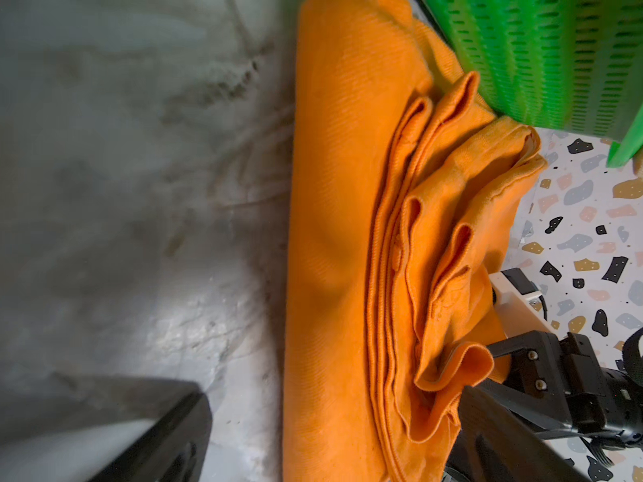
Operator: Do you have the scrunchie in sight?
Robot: no
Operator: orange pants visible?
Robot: yes
